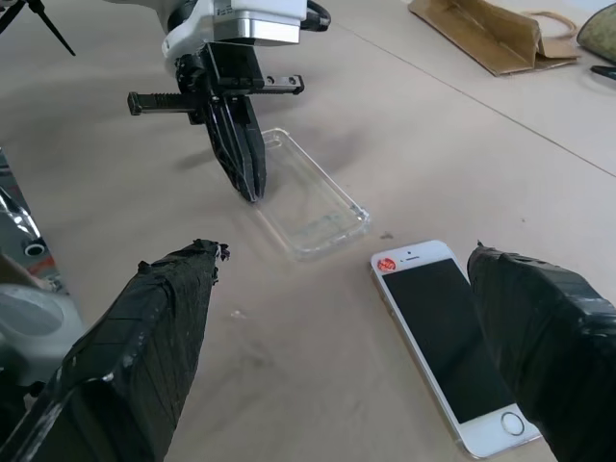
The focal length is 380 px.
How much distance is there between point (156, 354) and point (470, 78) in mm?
430

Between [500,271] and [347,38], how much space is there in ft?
1.40

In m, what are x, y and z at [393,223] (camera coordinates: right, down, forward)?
(0.062, -0.005, 0.260)

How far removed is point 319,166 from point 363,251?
0.08m

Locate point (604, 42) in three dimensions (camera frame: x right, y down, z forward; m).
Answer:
(0.323, -0.201, 0.401)

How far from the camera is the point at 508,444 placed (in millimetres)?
172

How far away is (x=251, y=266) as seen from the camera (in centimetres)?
23.5

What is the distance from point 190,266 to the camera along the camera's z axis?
0.283 ft

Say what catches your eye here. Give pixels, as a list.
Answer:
- clear plastic phone case [311, 208]
- white smartphone [449, 344]

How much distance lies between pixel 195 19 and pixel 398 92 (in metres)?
0.22

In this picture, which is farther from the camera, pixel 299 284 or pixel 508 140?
pixel 508 140

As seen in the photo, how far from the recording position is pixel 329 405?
0.603ft

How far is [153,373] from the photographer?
6.3 cm

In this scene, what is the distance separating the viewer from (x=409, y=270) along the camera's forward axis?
23.2cm

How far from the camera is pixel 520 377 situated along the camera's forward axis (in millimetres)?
76

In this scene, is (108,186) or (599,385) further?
(108,186)

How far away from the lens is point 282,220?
10.19 inches

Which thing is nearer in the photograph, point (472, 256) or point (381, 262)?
point (472, 256)
